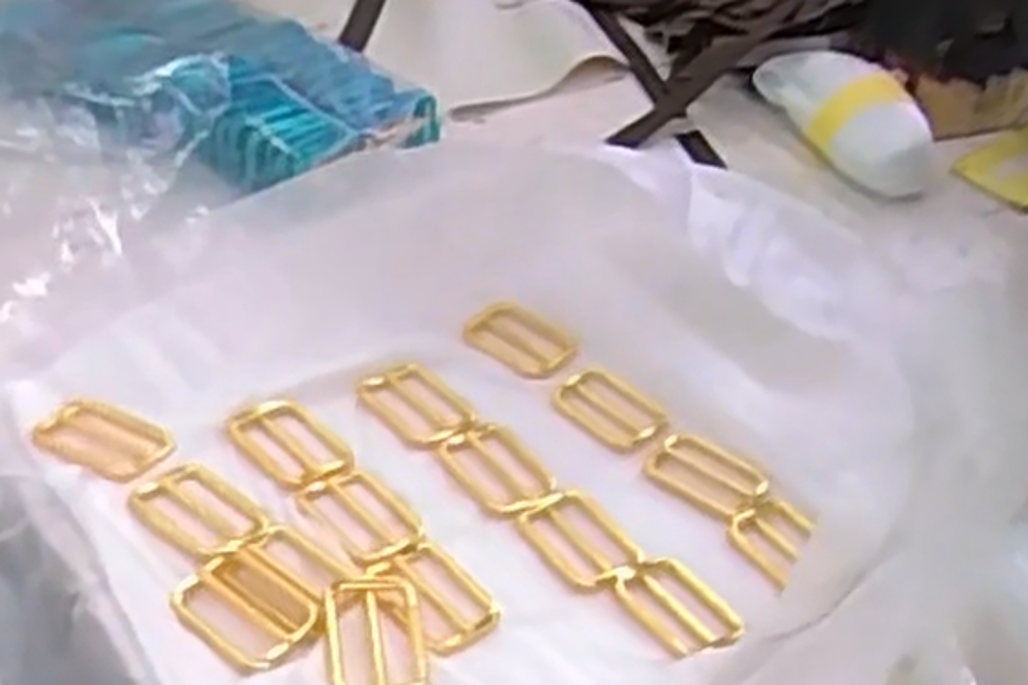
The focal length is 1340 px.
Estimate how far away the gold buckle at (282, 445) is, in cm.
49.2
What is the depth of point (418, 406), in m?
0.518
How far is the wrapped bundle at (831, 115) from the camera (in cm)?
72.1
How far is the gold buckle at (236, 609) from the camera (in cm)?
42.6
